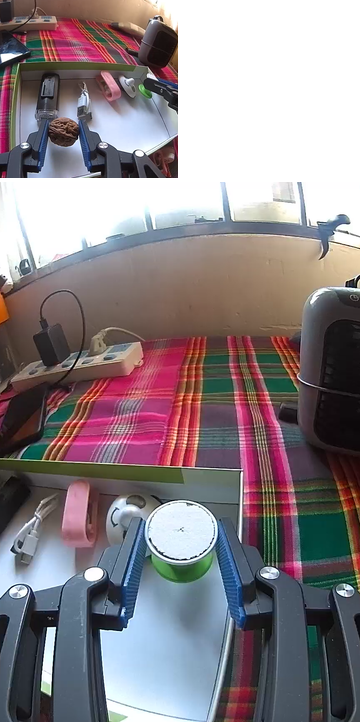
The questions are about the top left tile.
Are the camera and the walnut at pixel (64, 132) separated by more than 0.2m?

no

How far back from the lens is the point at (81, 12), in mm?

451mm

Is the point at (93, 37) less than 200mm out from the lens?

no

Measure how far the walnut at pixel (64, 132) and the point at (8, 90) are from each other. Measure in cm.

10.9cm

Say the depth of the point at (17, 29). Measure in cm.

26.4cm

